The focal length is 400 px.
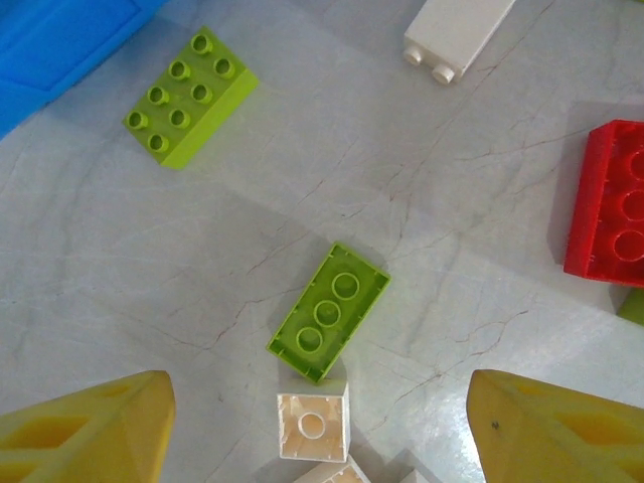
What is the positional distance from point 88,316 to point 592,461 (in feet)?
0.79

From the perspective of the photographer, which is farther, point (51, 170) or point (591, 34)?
point (51, 170)

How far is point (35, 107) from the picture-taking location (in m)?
0.20

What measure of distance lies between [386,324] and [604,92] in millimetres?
144

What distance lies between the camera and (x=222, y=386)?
0.21 m

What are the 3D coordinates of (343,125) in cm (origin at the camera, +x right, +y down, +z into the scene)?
(1.4, -5.8, 19.5)

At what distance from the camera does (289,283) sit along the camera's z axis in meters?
0.20

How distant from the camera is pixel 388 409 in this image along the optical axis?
0.647 ft

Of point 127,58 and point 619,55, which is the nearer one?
point 619,55

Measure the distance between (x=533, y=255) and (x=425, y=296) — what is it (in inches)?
2.09

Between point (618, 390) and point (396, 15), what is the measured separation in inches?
7.98

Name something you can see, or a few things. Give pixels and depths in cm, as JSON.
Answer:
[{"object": "upturned cream lego", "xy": [313, 426], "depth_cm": 18.3}, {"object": "upturned lime lego", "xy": [329, 311], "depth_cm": 19.1}, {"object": "red lego", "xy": [611, 206], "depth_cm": 15.7}]

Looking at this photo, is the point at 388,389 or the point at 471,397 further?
the point at 388,389

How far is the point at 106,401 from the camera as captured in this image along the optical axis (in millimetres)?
74

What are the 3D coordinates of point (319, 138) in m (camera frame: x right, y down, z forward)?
(0.002, -0.052, 0.198)

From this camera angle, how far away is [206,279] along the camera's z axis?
0.21 meters

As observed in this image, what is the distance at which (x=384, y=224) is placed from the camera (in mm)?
194

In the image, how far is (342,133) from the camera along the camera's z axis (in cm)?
19.6
